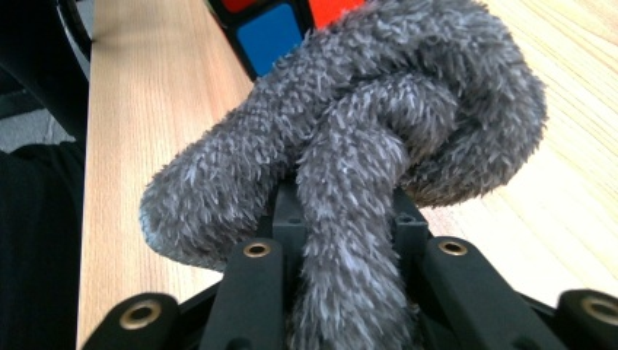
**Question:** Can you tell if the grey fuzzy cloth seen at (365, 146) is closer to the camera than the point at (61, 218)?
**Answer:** Yes

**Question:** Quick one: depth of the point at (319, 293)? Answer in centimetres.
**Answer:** That's 7 centimetres.

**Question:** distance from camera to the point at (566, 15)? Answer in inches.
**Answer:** It's roughly 9 inches from the lens.

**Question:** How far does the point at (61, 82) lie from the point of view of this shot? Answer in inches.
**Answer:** I'd say 15 inches.

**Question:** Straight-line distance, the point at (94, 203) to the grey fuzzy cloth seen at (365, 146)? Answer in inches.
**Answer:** Roughly 7 inches in a straight line.

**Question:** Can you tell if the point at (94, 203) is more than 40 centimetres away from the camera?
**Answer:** No

